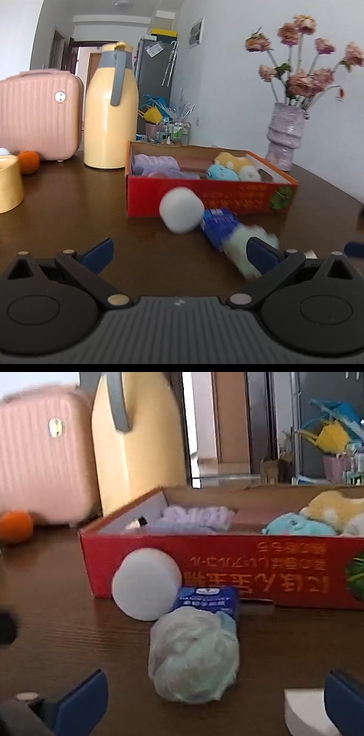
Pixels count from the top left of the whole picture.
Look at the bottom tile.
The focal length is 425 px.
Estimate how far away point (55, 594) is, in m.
0.456
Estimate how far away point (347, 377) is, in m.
2.809
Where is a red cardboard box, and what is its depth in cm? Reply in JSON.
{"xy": [272, 571], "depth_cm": 37.4}
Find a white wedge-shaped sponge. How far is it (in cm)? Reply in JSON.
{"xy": [303, 720], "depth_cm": 22.6}
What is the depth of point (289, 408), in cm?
436.4
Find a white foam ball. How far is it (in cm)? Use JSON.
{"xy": [143, 584], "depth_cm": 36.6}
